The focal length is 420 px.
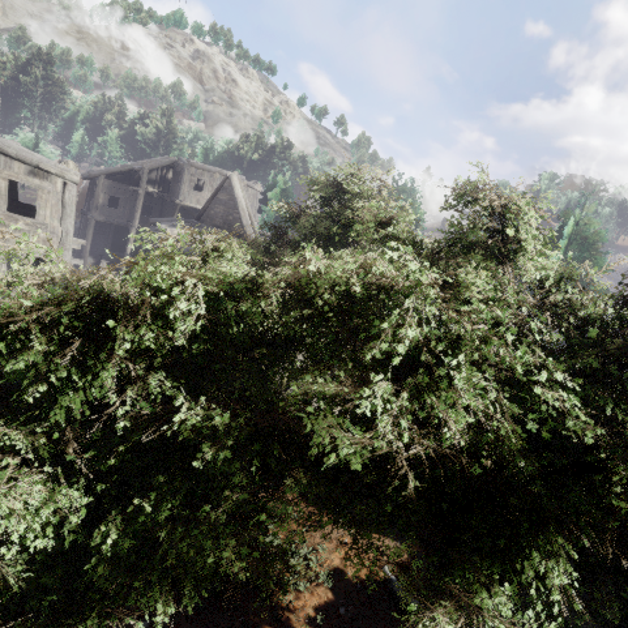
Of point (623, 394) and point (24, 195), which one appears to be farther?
point (24, 195)

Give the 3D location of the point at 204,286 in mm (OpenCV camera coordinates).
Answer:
(-1092, -288, 4353)

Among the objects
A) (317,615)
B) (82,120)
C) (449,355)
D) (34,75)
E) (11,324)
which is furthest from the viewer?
(82,120)

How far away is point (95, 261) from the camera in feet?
119

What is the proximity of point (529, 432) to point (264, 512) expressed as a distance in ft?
11.5

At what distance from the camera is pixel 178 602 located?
870cm

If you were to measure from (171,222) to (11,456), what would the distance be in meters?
22.5

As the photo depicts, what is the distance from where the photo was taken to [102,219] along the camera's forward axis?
33.7m

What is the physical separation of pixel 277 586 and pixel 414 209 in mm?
32495

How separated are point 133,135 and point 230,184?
190 ft

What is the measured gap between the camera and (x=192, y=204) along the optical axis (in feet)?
105

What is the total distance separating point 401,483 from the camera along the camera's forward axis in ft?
16.8

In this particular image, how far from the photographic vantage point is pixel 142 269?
3814 mm

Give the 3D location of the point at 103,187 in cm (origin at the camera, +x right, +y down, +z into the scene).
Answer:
(-1588, -976, 3318)

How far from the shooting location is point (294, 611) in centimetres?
850

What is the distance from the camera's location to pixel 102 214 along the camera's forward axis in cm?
3363

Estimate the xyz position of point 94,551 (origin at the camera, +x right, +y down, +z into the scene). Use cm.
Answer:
(-204, 223, 414)

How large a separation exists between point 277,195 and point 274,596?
33.8 metres

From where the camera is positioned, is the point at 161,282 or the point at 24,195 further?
the point at 24,195

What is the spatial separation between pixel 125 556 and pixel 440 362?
3646mm

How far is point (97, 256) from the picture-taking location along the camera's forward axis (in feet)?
119

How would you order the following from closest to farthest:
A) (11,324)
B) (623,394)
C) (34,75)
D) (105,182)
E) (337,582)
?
(11,324) → (623,394) → (337,582) → (105,182) → (34,75)

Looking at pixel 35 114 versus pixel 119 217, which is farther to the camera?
pixel 35 114
